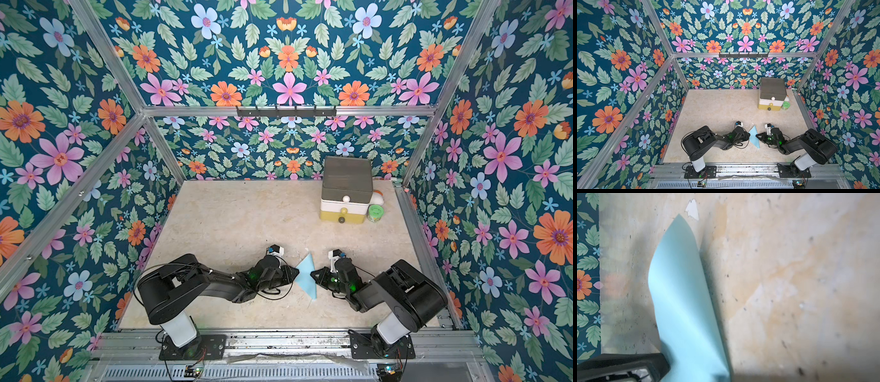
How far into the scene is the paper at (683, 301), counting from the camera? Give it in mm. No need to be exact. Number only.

93

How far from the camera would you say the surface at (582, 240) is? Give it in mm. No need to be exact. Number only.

596

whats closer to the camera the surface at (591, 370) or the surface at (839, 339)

surface at (839, 339)

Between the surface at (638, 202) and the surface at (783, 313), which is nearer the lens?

surface at (783, 313)

